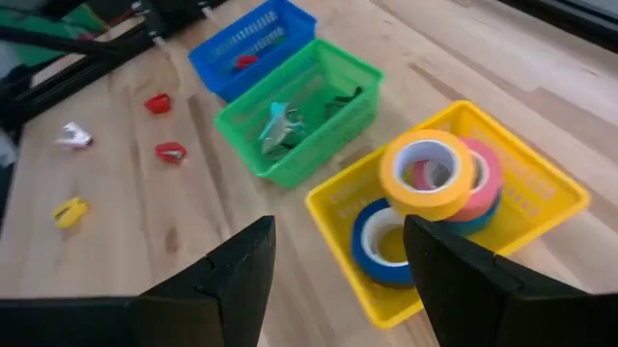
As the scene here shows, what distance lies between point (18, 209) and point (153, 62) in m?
0.314

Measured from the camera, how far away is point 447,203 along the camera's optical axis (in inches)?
7.58

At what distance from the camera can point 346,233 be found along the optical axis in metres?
0.278

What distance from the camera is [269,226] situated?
96 millimetres

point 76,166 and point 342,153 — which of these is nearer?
point 342,153

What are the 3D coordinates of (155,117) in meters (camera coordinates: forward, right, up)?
(0.474, -0.242, 0.087)

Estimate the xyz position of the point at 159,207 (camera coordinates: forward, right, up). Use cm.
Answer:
(37.2, -18.5, -4.0)

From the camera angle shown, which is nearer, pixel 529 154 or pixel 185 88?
pixel 529 154

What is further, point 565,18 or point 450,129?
point 565,18

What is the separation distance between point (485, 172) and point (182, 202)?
1.030ft

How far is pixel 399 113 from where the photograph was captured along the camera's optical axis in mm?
335

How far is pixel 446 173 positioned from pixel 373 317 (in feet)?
0.382

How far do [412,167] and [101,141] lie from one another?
1.575ft

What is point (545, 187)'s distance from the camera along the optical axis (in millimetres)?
210

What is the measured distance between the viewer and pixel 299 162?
0.295 meters

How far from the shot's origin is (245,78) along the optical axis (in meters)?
0.370

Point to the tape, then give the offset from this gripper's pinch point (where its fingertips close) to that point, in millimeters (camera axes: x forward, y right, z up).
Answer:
(431,175), offset (124, 76, 17)

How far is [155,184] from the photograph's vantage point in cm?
39.6
